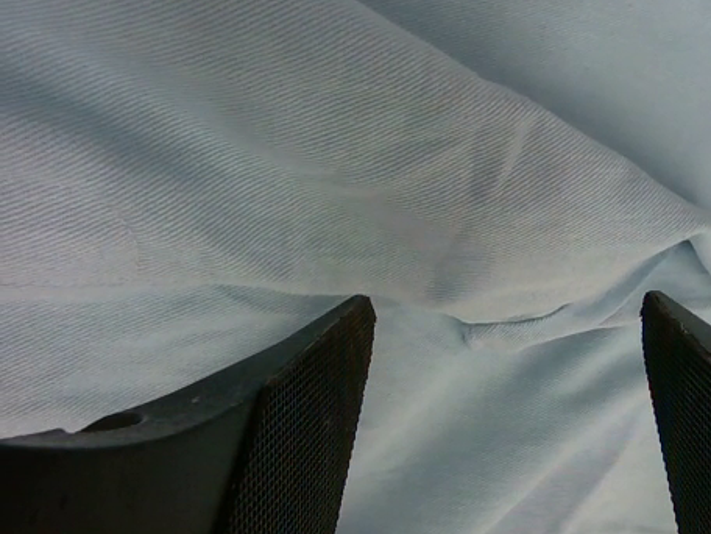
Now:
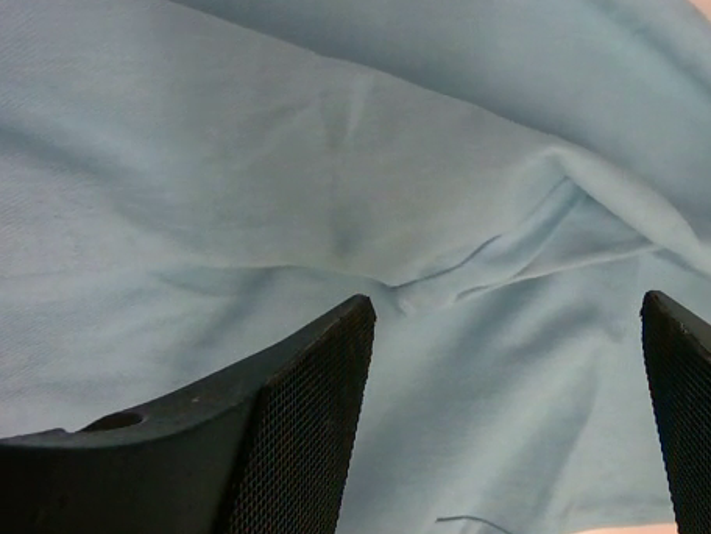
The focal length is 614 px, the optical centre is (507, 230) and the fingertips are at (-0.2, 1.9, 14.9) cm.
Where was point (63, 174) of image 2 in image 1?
[142, 175]
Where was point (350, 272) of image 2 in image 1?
[435, 310]
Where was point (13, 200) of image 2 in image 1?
[75, 201]
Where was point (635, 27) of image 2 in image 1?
out of view
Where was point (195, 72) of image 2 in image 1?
[342, 85]
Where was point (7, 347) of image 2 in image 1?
[28, 353]
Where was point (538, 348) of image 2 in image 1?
[593, 398]
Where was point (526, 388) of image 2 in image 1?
[571, 435]
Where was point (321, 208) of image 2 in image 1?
[435, 251]
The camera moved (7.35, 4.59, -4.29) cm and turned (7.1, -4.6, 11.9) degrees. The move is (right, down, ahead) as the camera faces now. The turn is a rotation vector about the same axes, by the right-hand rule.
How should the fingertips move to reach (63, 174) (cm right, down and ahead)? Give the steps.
Match in image 1: (142, 175)
Lens distortion: small
With the camera's turn undone = (142, 175) rotated by (-7.1, 4.6, -11.9) degrees = (209, 320)
Disparity in x = 209 − 63 = 146 px
Pixels from centre = 209 − 507 = -298 px
Depth = (focal length × move right − pixels from centre × move ahead) / disparity = (614 × 7.35 − (-298) × (-4.29)) / 146 = (4512.9 − 1278.42) / 146 = 3234.48 / 146 = 22.2 cm
Right of the camera ≈ -16.3 cm
Down from the camera ≈ -2.1 cm
Offset = (right, down, depth) − fingertips = (-16.3, -2.1, 22.2) − (-0.2, 1.9, 14.9) = (-16.1, -4.0, 7.3) cm
Between the fingers? no
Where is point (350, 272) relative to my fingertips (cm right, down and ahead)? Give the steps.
Match in image 1: (435, 310)
Lens distortion: small
With the camera's turn undone = (435, 310) rotated by (-7.1, 4.6, -11.9) degrees = (509, 396)
Disparity in x = 509 − 350 = 159 px
Pixels from centre = 509 − 507 = 2 px
Depth = (focal length × move right − pixels from centre × move ahead) / disparity = (614 × 7.35 − 2 × (-4.29)) / 159 = (4512.9 − (-8.58)) / 159 = 4521.48 / 159 = 28.4 cm
Right of the camera = (x − centre x) × depth / focal length = (350 − 507) × 28.4 / 614 = -7.3 cm
Down from the camera = (y − centre y) × depth / focal length = (272 − 230) × 28.4 / 614 = 1.9 cm
Offset = (right, down, depth) − fingertips = (-7.3, 1.9, 28.4) − (-0.2, 1.9, 14.9) = (-7.1, 0.0, 13.5) cm
Between the fingers? no
